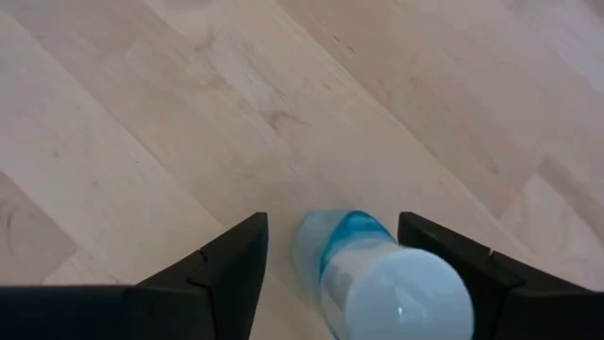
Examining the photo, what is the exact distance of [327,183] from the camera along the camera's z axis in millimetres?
146

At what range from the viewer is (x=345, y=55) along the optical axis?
15.7 centimetres

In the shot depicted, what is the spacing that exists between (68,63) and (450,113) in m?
0.187

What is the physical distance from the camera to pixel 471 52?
0.166m

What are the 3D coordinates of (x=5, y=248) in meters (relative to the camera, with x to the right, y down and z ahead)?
(-0.123, 0.032, 0.125)

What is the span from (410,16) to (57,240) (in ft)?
0.661

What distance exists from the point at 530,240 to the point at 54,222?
0.738 feet

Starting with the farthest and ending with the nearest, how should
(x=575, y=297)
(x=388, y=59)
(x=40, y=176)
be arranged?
1. (x=388, y=59)
2. (x=40, y=176)
3. (x=575, y=297)

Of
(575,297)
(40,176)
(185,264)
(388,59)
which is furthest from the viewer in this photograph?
(388,59)

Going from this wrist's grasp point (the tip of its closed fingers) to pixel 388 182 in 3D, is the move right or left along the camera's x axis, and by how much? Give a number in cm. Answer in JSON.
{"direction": "right", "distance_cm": 3.1}

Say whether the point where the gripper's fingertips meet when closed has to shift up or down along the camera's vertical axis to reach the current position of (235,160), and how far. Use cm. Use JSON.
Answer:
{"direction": "up", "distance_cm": 2.4}

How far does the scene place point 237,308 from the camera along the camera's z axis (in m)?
0.073

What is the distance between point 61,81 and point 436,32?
7.40 inches

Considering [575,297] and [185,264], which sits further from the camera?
[185,264]

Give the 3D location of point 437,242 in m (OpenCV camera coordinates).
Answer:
(0.035, 0.019, 0.080)

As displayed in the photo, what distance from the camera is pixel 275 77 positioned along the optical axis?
0.493ft

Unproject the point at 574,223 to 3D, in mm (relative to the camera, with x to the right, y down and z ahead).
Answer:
(143, 27, 159)

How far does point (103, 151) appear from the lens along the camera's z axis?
0.136 metres

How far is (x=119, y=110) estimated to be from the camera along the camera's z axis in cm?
13.9

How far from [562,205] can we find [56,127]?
9.90 inches

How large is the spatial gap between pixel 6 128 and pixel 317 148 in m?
0.138

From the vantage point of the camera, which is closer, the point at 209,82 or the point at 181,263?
the point at 181,263

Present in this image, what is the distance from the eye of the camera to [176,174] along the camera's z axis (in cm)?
13.8

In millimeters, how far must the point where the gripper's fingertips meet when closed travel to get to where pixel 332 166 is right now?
44

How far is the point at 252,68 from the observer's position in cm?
15.0

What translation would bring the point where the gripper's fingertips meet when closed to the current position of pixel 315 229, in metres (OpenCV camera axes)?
(-0.005, 0.007, 0.024)
